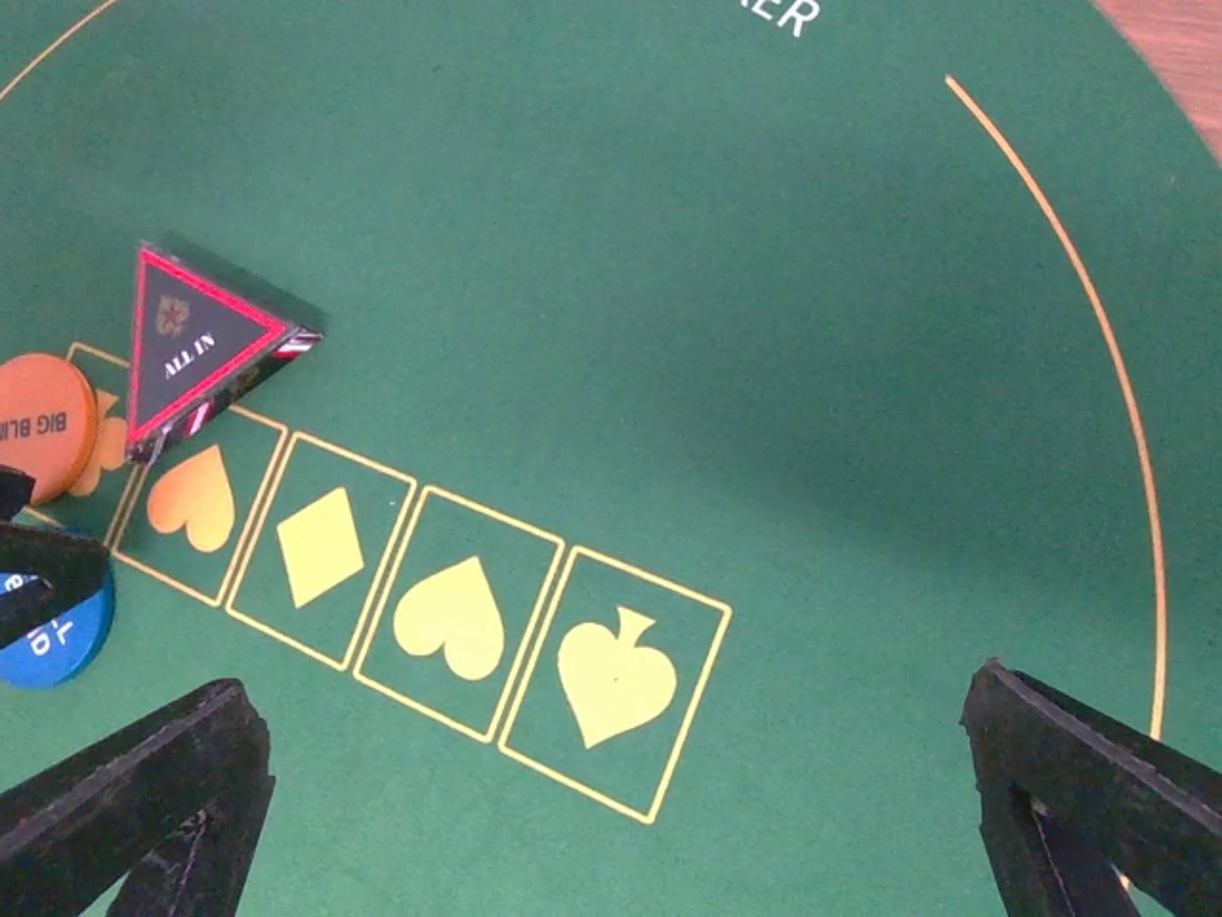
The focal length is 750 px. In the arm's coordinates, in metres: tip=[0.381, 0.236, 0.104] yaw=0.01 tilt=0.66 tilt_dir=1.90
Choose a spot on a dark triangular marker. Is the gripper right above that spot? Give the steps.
Dark triangular marker: at (205, 344)
Where the gripper would land: (705, 655)
Error right in the image: about -0.140 m
Error up in the image: about 0.086 m
Image right, in the arm's axes = (cos(yaw), sin(yaw)) = (cos(0.01), sin(0.01)) = (1.000, 0.010)
Image up, in the arm's axes = (-sin(yaw), cos(yaw)) = (-0.010, 1.000)
Move = error right * image right + error up * image up = -0.140 * (1.000, 0.010) + 0.086 * (-0.010, 1.000) = (-0.141, 0.085) m
Target = tip + move = (0.381, 0.236) + (-0.141, 0.085) = (0.240, 0.321) m
Length of the move = sqrt((-0.141)^2 + 0.085^2) = 0.165 m
Lined up (within 0.02 m)? 0.165 >= 0.02, so no
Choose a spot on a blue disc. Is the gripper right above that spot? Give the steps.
Blue disc: at (65, 644)
Where the gripper would land: (705, 655)
Error right in the image: about -0.189 m
Error up in the image: about 0.000 m
Image right, in the arm's axes = (cos(yaw), sin(yaw)) = (cos(0.01), sin(0.01)) = (1.000, 0.010)
Image up, in the arm's axes = (-sin(yaw), cos(yaw)) = (-0.010, 1.000)
Move = error right * image right + error up * image up = -0.189 * (1.000, 0.010) + 0.000 * (-0.010, 1.000) = (-0.189, -0.002) m
Target = tip + move = (0.381, 0.236) + (-0.189, -0.002) = (0.192, 0.234) m
Length of the move = sqrt((-0.189)^2 + (-0.002)^2) = 0.189 m
Lined up (within 0.02 m)? 0.189 >= 0.02, so no
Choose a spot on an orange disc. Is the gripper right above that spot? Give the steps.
Orange disc: at (48, 409)
Where the gripper would land: (705, 655)
Error right in the image: about -0.204 m
Error up in the image: about 0.072 m
Image right, in the arm's axes = (cos(yaw), sin(yaw)) = (cos(0.01), sin(0.01)) = (1.000, 0.010)
Image up, in the arm's axes = (-sin(yaw), cos(yaw)) = (-0.010, 1.000)
Move = error right * image right + error up * image up = -0.204 * (1.000, 0.010) + 0.072 * (-0.010, 1.000) = (-0.205, 0.070) m
Target = tip + move = (0.381, 0.236) + (-0.205, 0.070) = (0.176, 0.306) m
Length of the move = sqrt((-0.205)^2 + 0.070^2) = 0.217 m
Lined up (within 0.02 m)? 0.217 >= 0.02, so no
